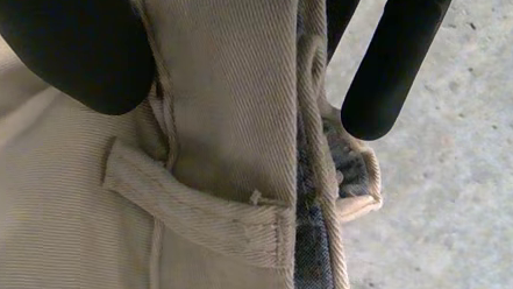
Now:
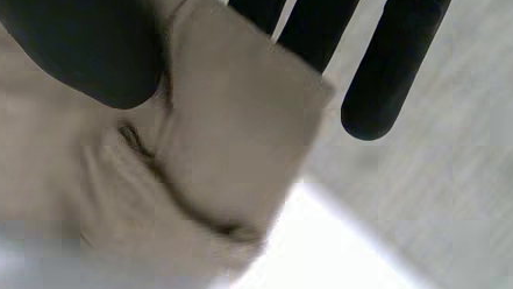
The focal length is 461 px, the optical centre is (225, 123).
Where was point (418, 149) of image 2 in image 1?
[420, 275]
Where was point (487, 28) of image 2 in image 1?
[477, 191]
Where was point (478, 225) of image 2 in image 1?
out of view
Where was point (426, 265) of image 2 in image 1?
out of view
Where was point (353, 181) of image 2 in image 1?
out of view
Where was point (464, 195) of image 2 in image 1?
out of view
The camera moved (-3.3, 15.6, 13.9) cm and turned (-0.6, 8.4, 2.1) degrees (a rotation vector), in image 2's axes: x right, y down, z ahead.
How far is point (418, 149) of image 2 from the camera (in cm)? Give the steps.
Match in image 1: (420, 275)
Lens distortion: small
Without the rotation = (420, 275) rotated by (0.6, -8.4, -2.1) degrees = (349, 257)
Parallax in y = 257 - 149 = 108 px
Pixels from centre = 257 - 123 = 134 px
Depth = (focal length × move down - pixels from centre × move ahead) / parallax = (461 × 15.6 - 134 × 13.9) / 108 = (7191.6 - 1862.6) / 108 = 5329 / 108 = 49.3 cm
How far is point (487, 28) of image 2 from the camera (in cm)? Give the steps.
Match in image 1: (477, 191)
Lens distortion: small
Without the rotation = (477, 191) rotated by (0.6, -8.4, -2.1) degrees = (397, 174)
Parallax in y = 174 - 28 = 146 px
Pixels from centre = 174 - 123 = 51 px
Depth = (focal length × move down - pixels from centre × move ahead) / parallax = (461 × 15.6 - 51 × 13.9) / 146 = (7191.6 - 708.9) / 146 = 6482.7 / 146 = 44.4 cm
